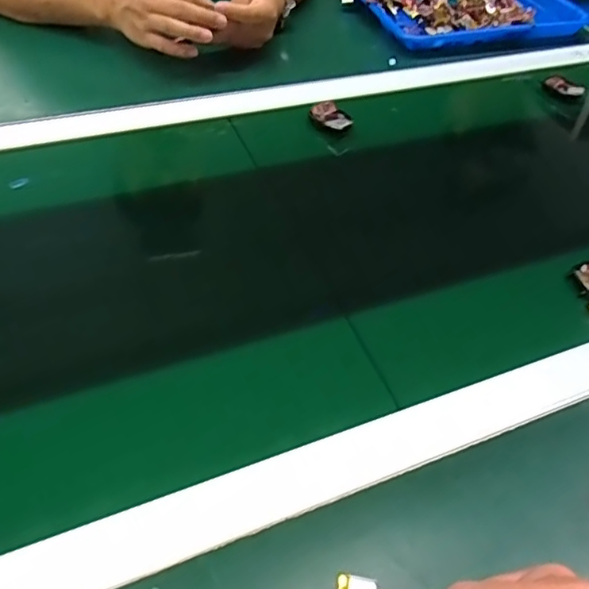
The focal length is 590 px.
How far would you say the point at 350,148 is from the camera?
67.0cm

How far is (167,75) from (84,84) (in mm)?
97

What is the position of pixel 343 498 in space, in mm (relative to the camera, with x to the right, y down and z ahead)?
(31, 130, 379)

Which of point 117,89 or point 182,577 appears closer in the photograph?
point 182,577

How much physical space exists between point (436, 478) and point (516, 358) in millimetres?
168

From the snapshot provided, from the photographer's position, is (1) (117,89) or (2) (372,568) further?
(1) (117,89)

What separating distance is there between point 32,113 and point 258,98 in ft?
0.81

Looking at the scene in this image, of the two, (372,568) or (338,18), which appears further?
(338,18)

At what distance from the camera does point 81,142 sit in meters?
0.60

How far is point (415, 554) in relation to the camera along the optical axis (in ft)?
1.18

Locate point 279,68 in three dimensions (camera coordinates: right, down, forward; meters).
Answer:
(-0.019, -0.300, 0.780)

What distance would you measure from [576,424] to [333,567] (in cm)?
20.5

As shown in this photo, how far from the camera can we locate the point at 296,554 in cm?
35.4

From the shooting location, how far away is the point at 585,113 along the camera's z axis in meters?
2.18

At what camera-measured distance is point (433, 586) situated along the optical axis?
35.0 centimetres

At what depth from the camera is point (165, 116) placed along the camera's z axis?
63.7 centimetres

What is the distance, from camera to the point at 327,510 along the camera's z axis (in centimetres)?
37.3

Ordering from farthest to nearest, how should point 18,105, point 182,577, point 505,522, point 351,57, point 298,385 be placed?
point 351,57 > point 18,105 > point 298,385 > point 505,522 > point 182,577

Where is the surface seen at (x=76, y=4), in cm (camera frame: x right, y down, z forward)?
(-26.7, -35.7, 72.7)

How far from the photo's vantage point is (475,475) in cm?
39.4

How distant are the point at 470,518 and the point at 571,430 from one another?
0.10 metres

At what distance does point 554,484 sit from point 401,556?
0.390ft

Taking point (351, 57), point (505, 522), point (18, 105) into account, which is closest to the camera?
point (505, 522)
